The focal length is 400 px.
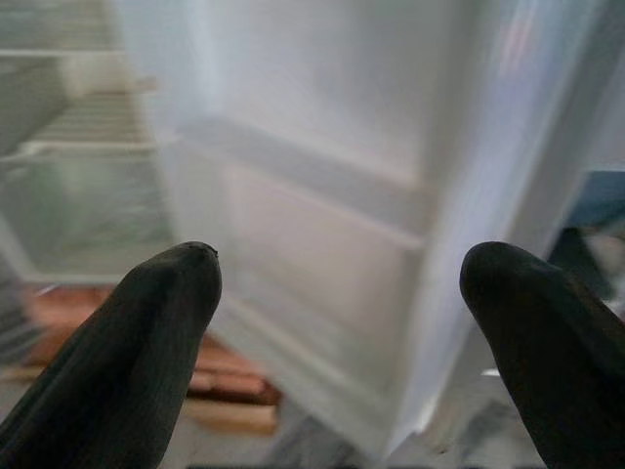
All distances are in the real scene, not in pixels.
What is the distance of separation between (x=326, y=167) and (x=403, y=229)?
0.330 feet

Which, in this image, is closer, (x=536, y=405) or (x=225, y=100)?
(x=536, y=405)

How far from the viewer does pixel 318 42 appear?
13.02 inches

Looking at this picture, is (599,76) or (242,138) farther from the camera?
(242,138)

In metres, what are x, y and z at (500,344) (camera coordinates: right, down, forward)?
(0.041, 0.024, 0.086)

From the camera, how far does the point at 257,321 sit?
0.52 meters

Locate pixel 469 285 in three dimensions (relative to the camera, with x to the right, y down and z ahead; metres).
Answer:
(0.039, 0.013, 0.100)

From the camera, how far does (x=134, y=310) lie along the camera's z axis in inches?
2.62

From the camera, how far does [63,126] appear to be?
30.25 inches

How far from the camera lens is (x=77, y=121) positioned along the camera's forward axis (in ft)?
2.57

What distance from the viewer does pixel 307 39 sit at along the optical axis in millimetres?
338

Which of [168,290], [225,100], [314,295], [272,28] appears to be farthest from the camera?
[314,295]

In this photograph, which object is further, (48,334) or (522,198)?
(48,334)

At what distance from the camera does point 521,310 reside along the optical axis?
0.08m

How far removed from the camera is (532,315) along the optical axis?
2.96 inches

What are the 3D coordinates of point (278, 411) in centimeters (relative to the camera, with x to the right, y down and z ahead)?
(-7.7, 37.2, 82.7)

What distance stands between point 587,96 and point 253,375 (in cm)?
68.8

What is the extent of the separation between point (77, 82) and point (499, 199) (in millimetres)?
948

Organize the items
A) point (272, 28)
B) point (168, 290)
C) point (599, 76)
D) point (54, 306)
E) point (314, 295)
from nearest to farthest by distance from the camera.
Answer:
point (168, 290)
point (599, 76)
point (272, 28)
point (314, 295)
point (54, 306)

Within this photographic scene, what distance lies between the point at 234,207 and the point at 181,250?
17.73 inches

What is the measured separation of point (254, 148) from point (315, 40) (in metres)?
0.12

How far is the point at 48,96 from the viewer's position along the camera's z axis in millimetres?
815

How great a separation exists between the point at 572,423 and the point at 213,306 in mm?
79
